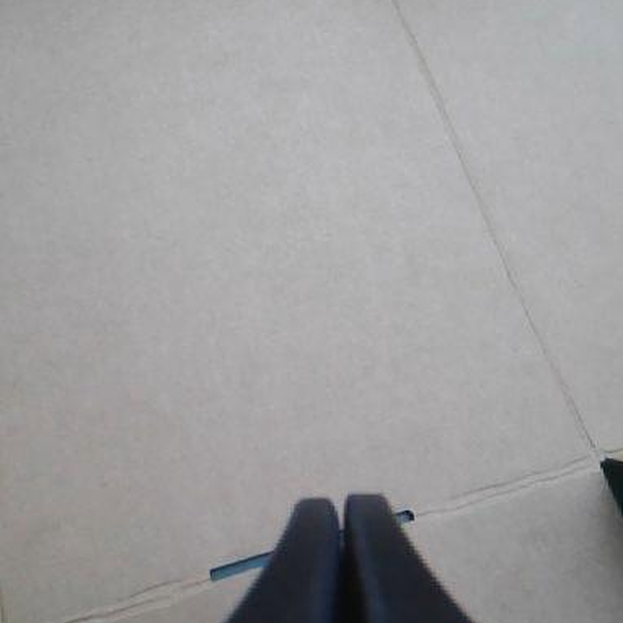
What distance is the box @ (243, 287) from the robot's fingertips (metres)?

0.146 metres

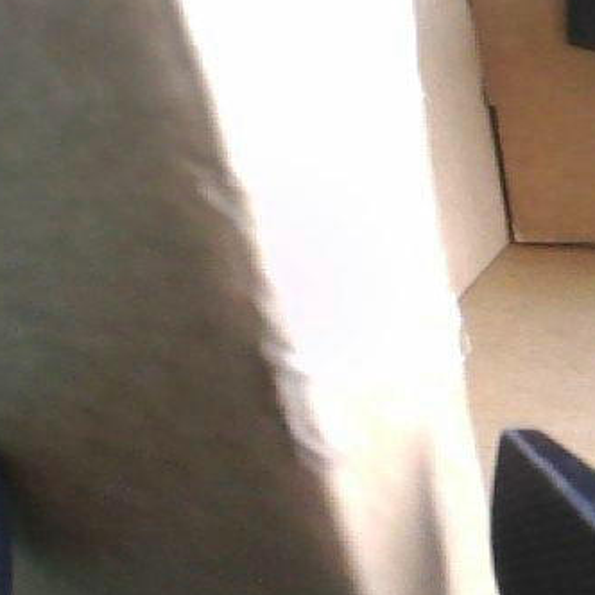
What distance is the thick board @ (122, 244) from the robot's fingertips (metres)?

0.048 metres

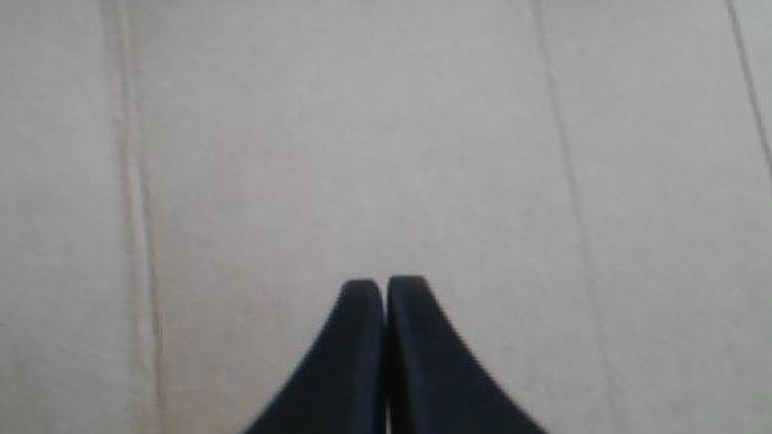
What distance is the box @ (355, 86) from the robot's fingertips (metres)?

0.188 metres

